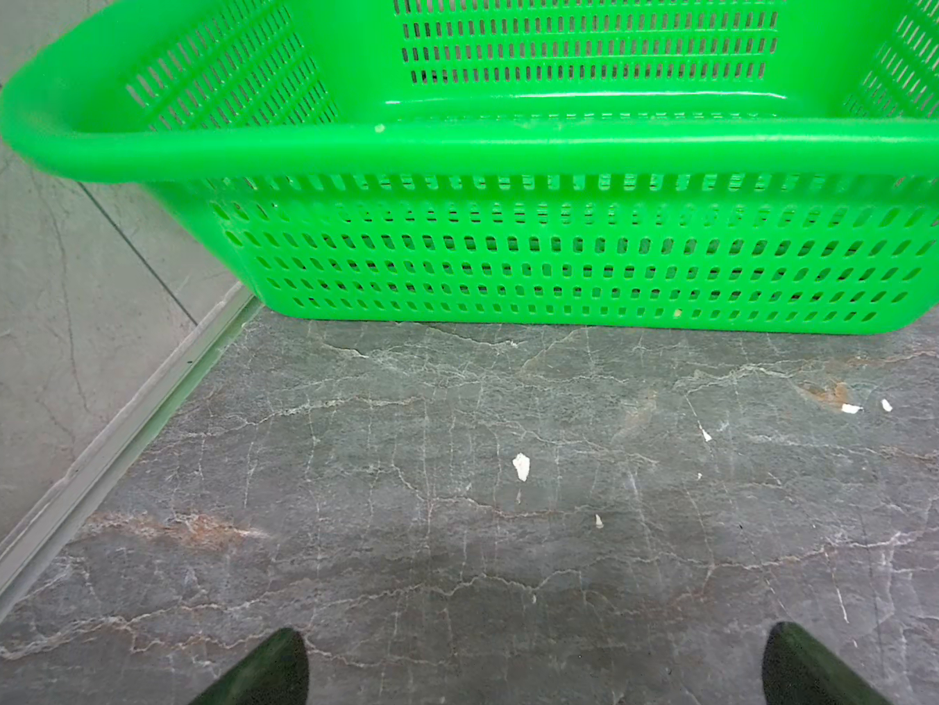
[request] Which direction, left or right, aligns the end effector with the green perforated plastic basket at (590, 144)? Return JSON.
[reply] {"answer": "right"}
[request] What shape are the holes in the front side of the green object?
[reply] small elongated slots
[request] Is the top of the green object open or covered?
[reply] open
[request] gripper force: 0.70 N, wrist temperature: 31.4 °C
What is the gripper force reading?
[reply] The gripper force reading is 0.70 N.
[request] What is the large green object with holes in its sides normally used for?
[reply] holding, draining or carrying things
[request] Quick check: fingertips to the green perforated plastic basket at (590, 144), along the approach axis, how far in cm? Return JSON.
[reply] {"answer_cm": 6.2}
